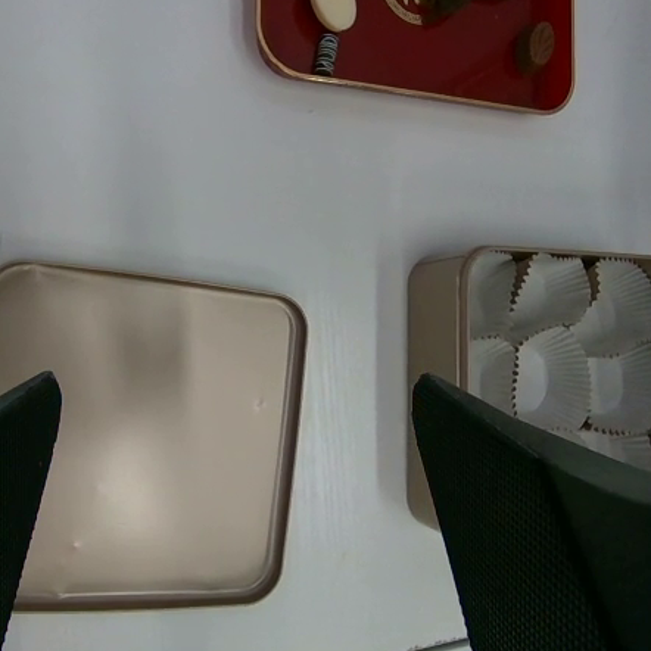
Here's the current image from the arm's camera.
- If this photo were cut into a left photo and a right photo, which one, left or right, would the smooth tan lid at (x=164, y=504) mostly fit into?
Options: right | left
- left
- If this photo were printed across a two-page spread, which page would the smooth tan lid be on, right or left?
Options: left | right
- left
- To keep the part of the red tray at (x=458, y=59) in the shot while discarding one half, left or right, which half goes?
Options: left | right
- left
